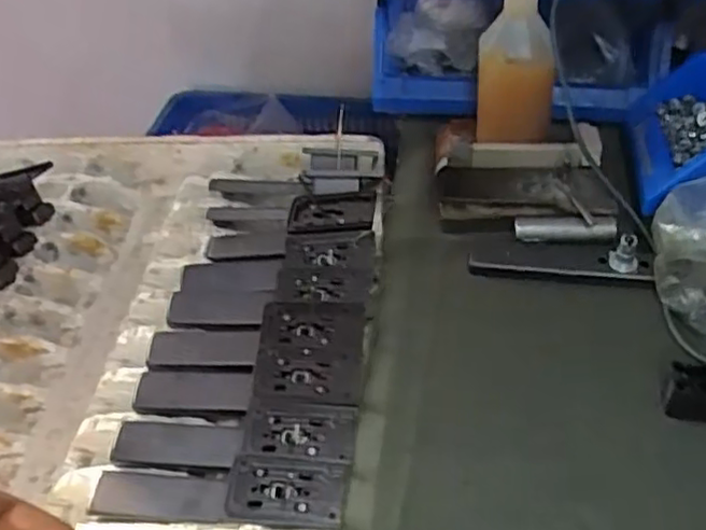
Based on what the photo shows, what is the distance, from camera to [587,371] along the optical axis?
1.760ft

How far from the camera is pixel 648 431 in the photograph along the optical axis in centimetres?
49.0

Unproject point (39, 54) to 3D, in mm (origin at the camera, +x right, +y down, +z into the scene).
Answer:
(-606, -414, 1456)

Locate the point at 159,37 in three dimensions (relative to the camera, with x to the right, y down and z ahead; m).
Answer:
(-0.331, -0.398, 1.266)

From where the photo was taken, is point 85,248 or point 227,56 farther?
point 227,56

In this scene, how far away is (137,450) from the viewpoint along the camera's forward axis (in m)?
0.570

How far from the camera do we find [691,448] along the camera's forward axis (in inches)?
18.80

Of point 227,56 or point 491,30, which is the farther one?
point 227,56

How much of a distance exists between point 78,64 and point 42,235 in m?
0.769

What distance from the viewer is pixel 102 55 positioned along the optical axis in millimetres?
1374

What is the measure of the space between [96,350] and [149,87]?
79.7 centimetres

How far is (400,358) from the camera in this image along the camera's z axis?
0.551 metres

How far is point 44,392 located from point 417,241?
355mm

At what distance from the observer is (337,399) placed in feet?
1.820

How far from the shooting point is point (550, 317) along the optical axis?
22.70 inches

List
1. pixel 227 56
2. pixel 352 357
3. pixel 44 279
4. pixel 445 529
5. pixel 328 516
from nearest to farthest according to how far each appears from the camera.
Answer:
pixel 445 529, pixel 328 516, pixel 352 357, pixel 44 279, pixel 227 56

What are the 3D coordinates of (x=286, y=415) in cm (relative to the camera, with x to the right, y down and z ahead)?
(-4.9, 11.4, 54.9)

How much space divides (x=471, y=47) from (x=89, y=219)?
46.4cm

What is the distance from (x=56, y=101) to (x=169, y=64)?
342 millimetres

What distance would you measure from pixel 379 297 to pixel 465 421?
14.9 centimetres

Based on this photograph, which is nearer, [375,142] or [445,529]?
[445,529]

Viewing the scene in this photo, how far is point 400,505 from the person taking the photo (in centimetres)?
46.6

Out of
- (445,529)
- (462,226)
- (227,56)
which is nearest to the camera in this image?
(445,529)
